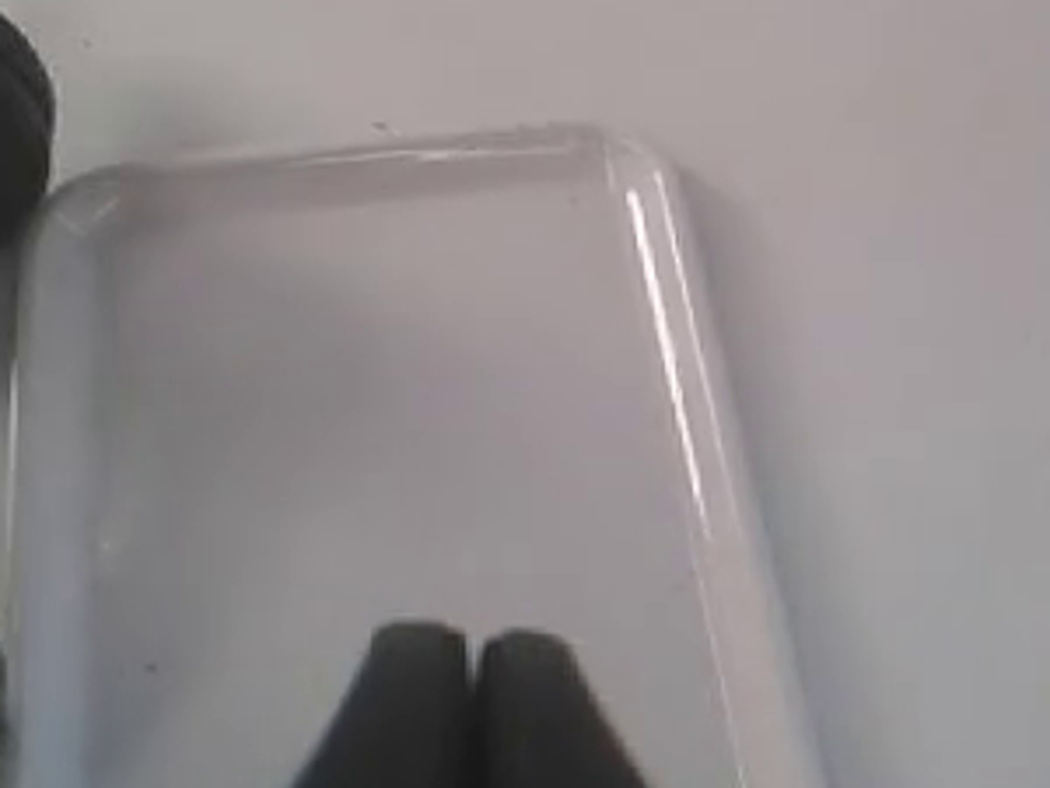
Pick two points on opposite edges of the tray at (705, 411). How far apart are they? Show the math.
True span ≈ 20.4 cm
Opposite edges: (8, 617), (759, 532)
Span in the image = √((759 - 8)² + (617 - 532)²) = 756 px
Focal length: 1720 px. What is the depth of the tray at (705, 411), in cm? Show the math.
Depth = focal length · true span / span in the image = 1720 · 20.4 / 756 = 46.4 cm
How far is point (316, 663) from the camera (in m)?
0.458
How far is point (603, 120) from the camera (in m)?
0.556
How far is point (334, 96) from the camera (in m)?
0.568
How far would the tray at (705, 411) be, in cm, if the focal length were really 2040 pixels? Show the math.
Depth = focal length · true span / span in the image = 2040 · 20.4 / 756 = 55.0 cm
